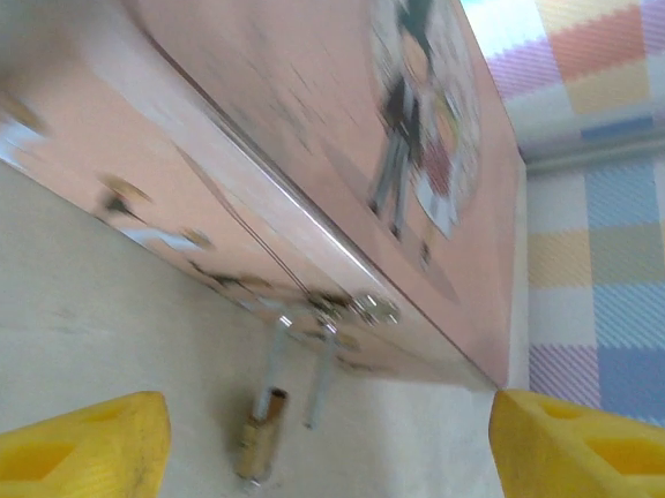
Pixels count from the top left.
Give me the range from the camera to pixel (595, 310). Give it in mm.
around 646 mm
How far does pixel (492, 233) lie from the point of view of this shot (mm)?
around 243 mm
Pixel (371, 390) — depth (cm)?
around 29.0 cm
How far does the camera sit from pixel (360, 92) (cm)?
around 14.4 cm
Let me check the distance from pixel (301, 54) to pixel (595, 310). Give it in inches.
around 26.1 in
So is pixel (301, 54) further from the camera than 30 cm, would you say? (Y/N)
N
